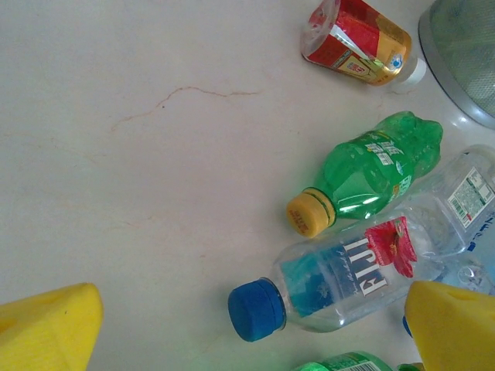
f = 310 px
Question: From the middle of the image, which direction, right or left, should a sideways sweep go so that it meets the blue-capped Fiji bottle at pixel (340, 282) on its way to the border?
A. right
B. left
Answer: A

Question: Turn the image a quarter turn anticlockwise: which of the blue-capped Fiji bottle at pixel (340, 282) or the red-and-gold bottle at pixel (360, 42) is then nearer the left-hand edge?
A. the red-and-gold bottle
B. the blue-capped Fiji bottle
Answer: A

Question: If the camera's near clipping plane were pushed steadily outward, which of the blue-capped Fiji bottle at pixel (340, 282) or the red-and-gold bottle at pixel (360, 42) would get clipped first?
A. the red-and-gold bottle
B. the blue-capped Fiji bottle
Answer: B

